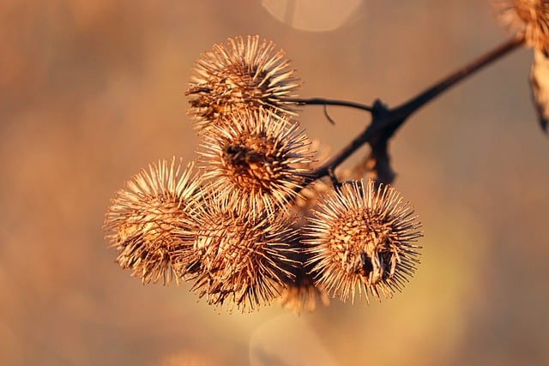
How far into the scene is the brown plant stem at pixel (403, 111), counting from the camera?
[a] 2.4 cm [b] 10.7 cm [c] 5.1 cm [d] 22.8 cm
d
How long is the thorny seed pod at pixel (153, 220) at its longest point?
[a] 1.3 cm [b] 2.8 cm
b
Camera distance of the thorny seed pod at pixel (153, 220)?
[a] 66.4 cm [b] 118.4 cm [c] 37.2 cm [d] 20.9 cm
d
